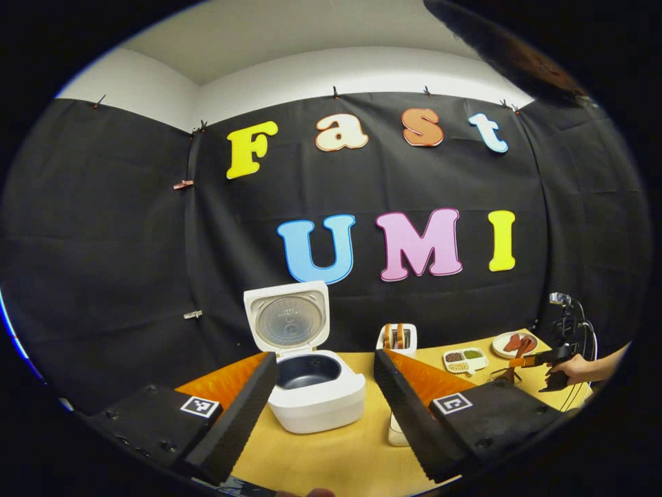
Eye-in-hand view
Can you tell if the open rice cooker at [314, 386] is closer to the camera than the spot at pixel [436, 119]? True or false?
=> true
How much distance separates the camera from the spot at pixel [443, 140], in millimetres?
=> 808 millimetres or so.
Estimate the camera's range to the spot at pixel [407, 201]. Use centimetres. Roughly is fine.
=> 85 centimetres.
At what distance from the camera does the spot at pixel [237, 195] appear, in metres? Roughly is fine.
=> Roughly 0.95 metres.
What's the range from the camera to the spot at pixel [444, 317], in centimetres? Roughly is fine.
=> 83 centimetres from the camera.
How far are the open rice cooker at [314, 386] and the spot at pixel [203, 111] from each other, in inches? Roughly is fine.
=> My estimate is 67 inches.
